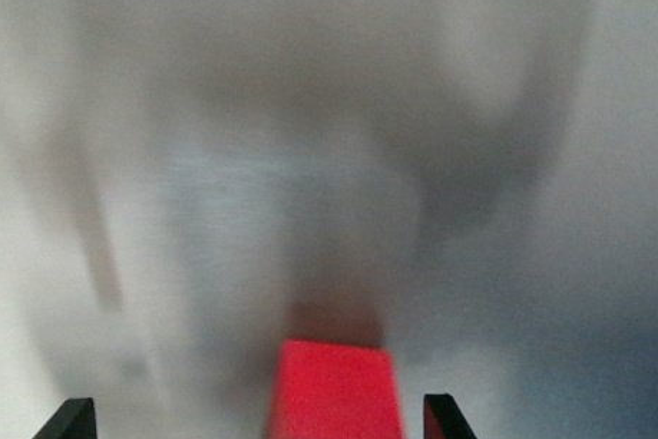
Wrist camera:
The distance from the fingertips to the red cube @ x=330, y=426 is 2 cm.
